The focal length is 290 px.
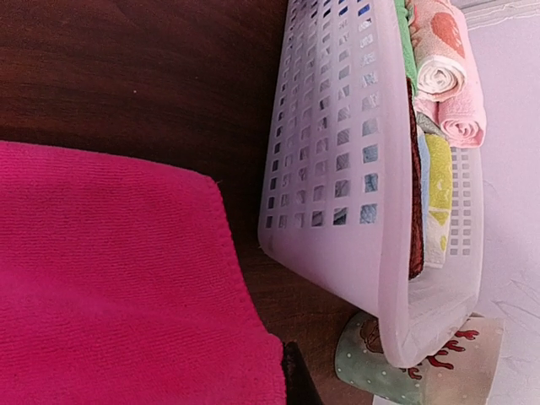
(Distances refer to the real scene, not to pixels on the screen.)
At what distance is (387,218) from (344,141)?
48 mm

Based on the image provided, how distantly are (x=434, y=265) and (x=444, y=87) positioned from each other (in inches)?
6.38

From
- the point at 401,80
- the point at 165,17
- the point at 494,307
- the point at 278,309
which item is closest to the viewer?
the point at 401,80

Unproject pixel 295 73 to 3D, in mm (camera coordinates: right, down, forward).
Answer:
(13, -74, 157)

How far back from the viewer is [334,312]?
0.743ft

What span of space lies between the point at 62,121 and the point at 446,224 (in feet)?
0.989

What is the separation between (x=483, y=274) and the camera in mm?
274

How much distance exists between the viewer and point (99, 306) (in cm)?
7.5

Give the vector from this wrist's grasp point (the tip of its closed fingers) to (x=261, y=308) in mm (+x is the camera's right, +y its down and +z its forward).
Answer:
(-9, 13, 80)

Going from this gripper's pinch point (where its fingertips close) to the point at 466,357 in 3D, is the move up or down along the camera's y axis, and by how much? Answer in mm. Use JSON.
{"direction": "down", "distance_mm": 54}

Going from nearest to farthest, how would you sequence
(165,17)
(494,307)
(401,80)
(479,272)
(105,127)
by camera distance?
1. (401,80)
2. (105,127)
3. (165,17)
4. (479,272)
5. (494,307)

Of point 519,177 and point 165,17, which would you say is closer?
point 165,17

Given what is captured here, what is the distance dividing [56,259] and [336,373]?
241mm

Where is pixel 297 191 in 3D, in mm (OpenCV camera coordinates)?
(11, -4, 132)

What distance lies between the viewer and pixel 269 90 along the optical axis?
187mm

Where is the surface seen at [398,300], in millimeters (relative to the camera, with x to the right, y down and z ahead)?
(33, 26, 67)

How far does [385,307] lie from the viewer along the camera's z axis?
6.8 cm

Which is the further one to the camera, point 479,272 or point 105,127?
point 479,272

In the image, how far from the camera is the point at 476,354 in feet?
0.469

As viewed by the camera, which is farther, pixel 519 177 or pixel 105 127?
pixel 519 177

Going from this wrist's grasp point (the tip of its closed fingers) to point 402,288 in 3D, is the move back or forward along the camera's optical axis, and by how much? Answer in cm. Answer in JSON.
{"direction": "back", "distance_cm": 2.4}

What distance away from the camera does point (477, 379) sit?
0.433ft

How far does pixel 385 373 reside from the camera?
0.185 m

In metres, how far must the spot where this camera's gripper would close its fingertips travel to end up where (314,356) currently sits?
0.137

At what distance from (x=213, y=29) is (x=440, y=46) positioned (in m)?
0.177

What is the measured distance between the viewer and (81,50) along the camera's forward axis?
0.102 meters

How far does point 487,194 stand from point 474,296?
137 millimetres
